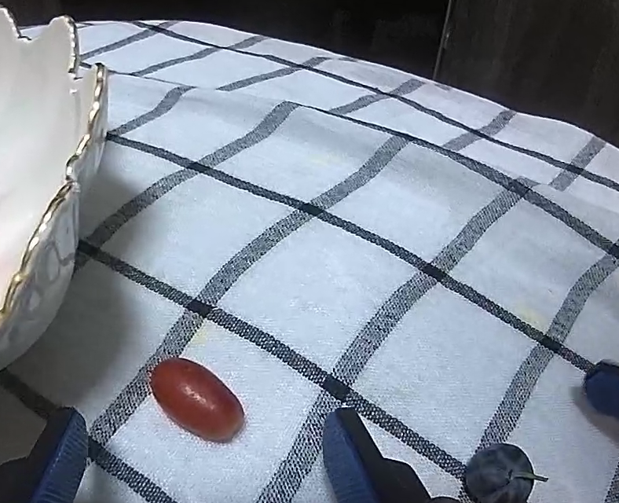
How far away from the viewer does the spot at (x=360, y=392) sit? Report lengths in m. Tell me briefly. It's about 0.145 meters away.
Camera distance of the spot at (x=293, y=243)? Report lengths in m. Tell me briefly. 0.181 meters, roughly.
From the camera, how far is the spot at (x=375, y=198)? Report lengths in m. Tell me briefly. The spot at (x=375, y=198) sits about 0.201 meters away.
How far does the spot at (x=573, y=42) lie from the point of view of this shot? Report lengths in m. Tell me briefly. Its depth is about 0.409 meters.
